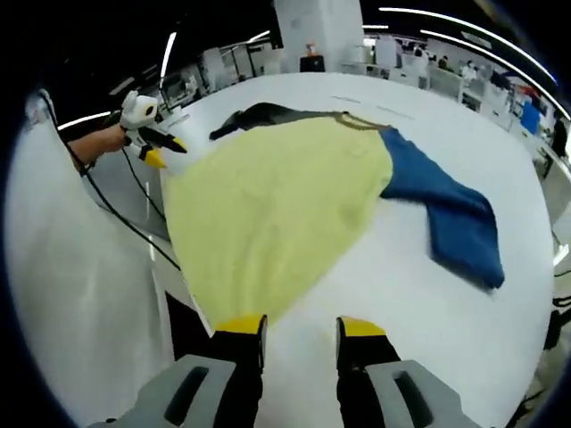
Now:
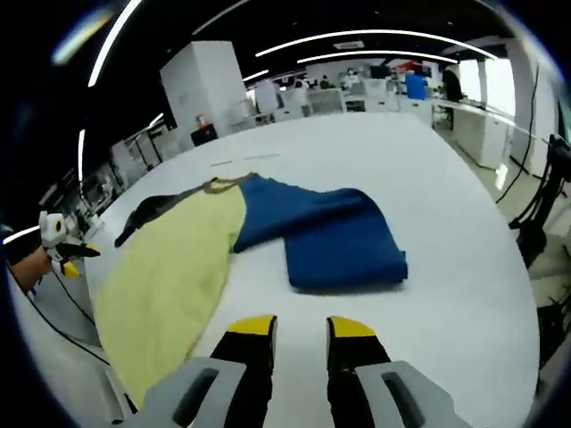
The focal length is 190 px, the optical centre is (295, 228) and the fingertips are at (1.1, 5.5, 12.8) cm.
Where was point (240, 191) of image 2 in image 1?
[381, 138]
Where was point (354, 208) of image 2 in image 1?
[481, 212]
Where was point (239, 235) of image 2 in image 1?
[389, 183]
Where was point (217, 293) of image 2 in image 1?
[361, 228]
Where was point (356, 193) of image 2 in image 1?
[484, 202]
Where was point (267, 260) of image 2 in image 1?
[409, 219]
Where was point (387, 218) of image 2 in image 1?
[496, 235]
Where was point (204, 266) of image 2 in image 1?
[347, 195]
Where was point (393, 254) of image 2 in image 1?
[497, 265]
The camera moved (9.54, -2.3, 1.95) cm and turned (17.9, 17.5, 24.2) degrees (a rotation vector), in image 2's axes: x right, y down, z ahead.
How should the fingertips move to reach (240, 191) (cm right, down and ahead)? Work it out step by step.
Match in image 1: (381, 138)
Lens distortion: too large to triangulate
Estimated depth ≈ 33.2 cm
Right of the camera ≈ -10.1 cm
Down from the camera ≈ -6.9 cm
From the fingertips = (right, down, depth) - fingertips = (-10.1, -6.9, 33.2) - (1.1, 5.5, 12.8) = (-11.2, -12.4, 20.4) cm
Between the fingers? no
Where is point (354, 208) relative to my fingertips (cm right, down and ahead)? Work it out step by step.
Match in image 1: (481, 212)
Lens distortion: too large to triangulate
Estimated depth ≈ 20.9 cm
Right of the camera ≈ 6.8 cm
Down from the camera ≈ -2.4 cm
From the fingertips = (right, down, depth) - fingertips = (6.8, -2.4, 20.9) - (1.1, 5.5, 12.8) = (5.7, -7.9, 8.1) cm
Between the fingers? no
